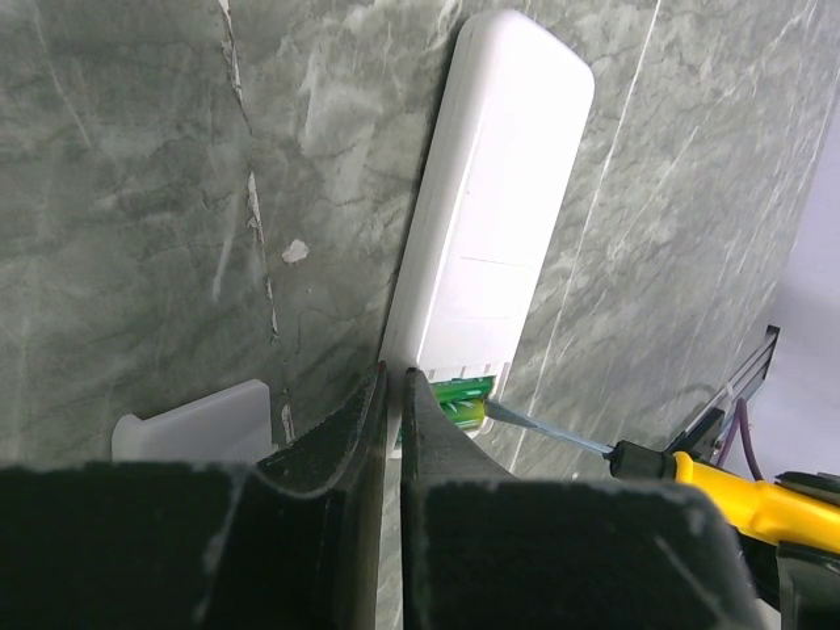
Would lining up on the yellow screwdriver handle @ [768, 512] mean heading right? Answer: yes
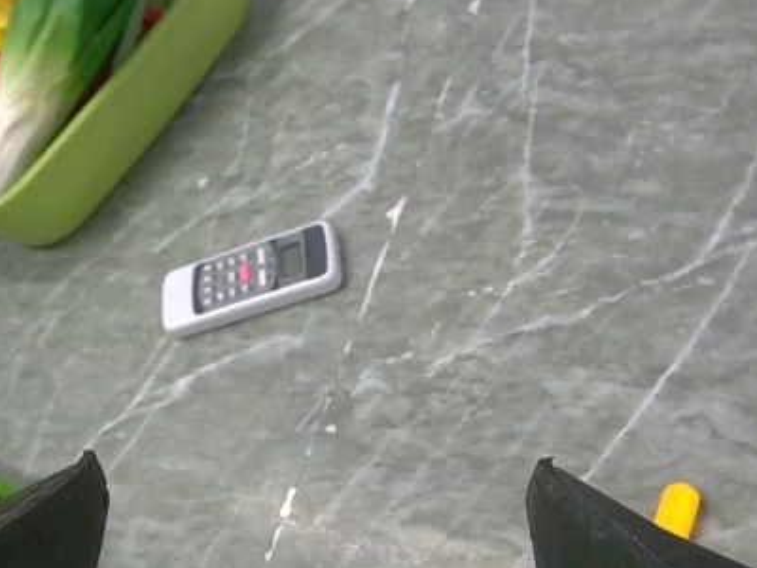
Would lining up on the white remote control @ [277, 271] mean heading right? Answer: no
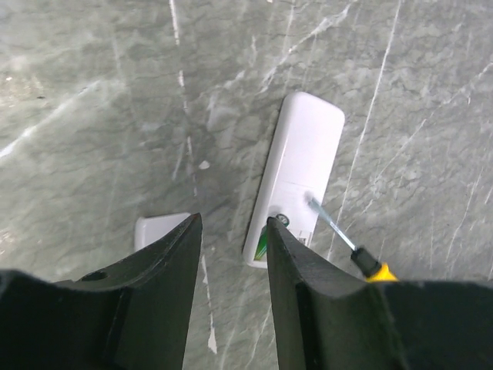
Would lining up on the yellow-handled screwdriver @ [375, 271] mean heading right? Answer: yes
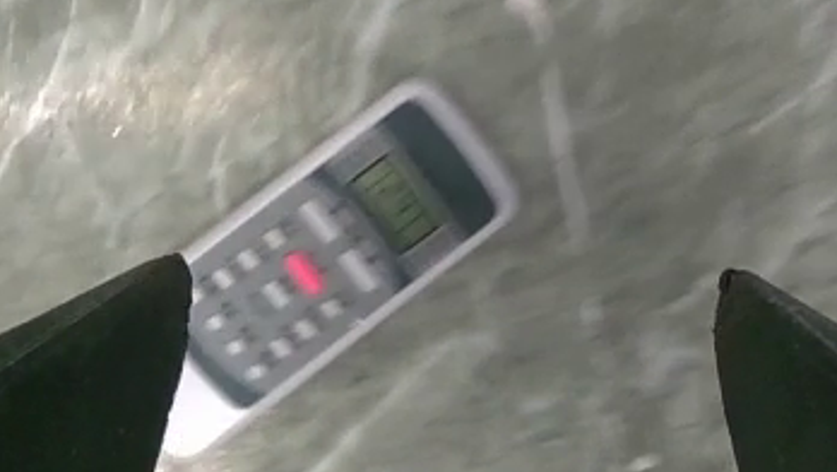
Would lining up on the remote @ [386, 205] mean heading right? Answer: no
